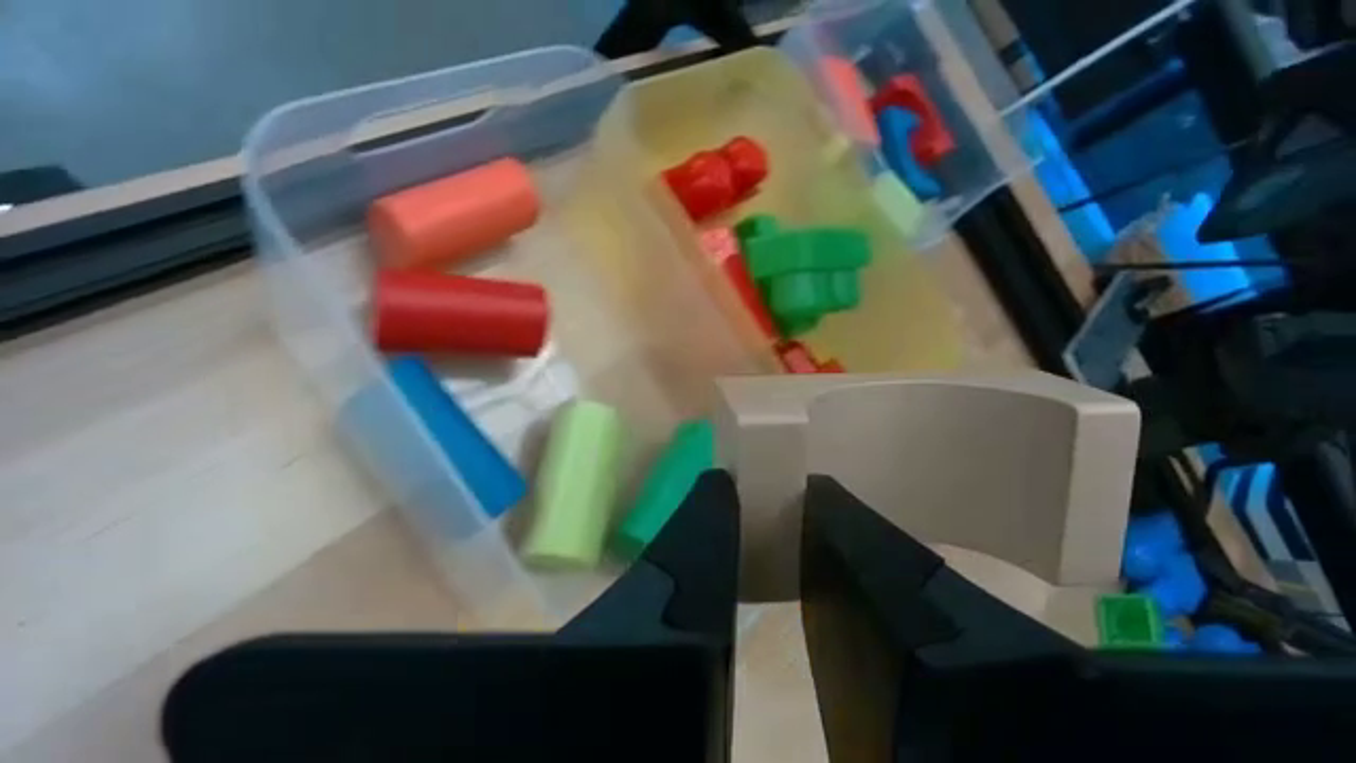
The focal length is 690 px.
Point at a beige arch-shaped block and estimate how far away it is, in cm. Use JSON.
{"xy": [986, 458], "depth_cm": 11.5}
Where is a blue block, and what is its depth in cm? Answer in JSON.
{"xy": [897, 119], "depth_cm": 45.3}
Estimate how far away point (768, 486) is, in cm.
9.9
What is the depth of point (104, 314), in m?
0.211
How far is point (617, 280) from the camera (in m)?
0.312
